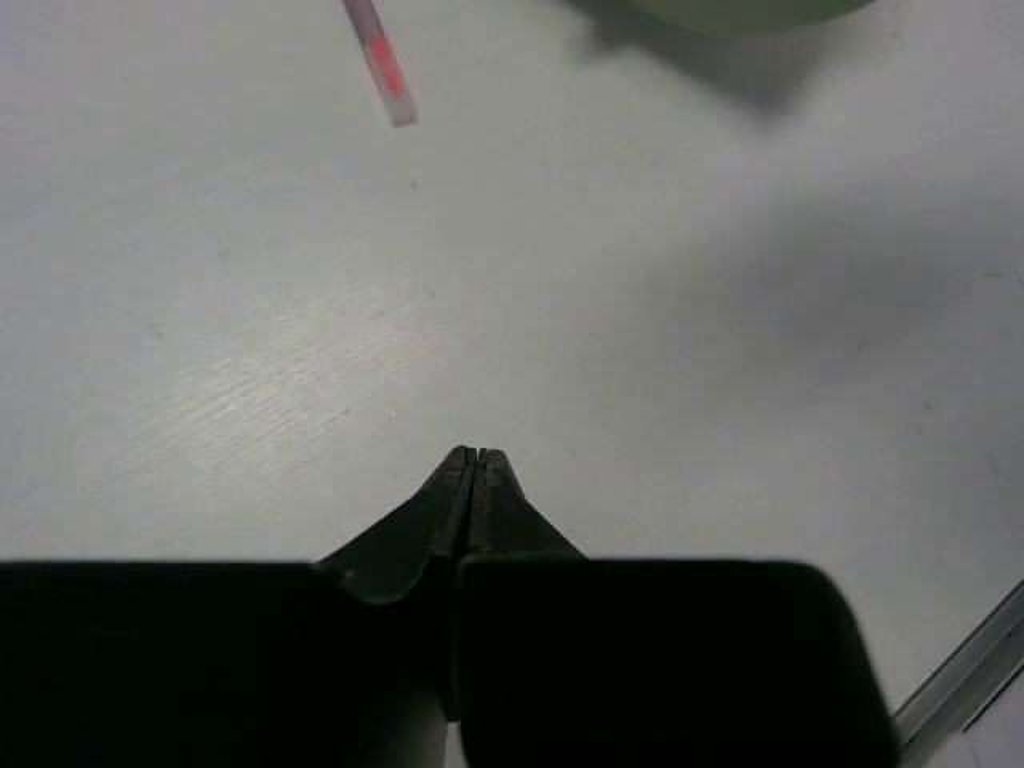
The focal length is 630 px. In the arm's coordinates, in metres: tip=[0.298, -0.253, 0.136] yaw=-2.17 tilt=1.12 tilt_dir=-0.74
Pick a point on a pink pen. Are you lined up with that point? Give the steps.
Pink pen: pixel (400, 104)
Spot straight below the gripper: (408, 490)
Offset right in the picture ≈ -0.011 m
Offset up in the picture ≈ 0.180 m
Picture right, in the arm's axes = (cos(yaw), sin(yaw)) = (cos(-2.17), sin(-2.17)) = (-0.564, -0.826)
Picture up, in the arm's axes = (-sin(yaw), cos(yaw)) = (0.826, -0.564)
Move = offset right × picture right + offset up × picture up = -0.011 × (-0.564, -0.826) + 0.180 × (0.826, -0.564) = (0.155, -0.092) m
Goal = tip + move = (0.298, -0.253) + (0.155, -0.092) = (0.453, -0.345) m
Distance to move = √(0.155² + (-0.092)²) = 0.180 m
Lined up (within 0.02 m)? 0.180 ≥ 0.02, so no
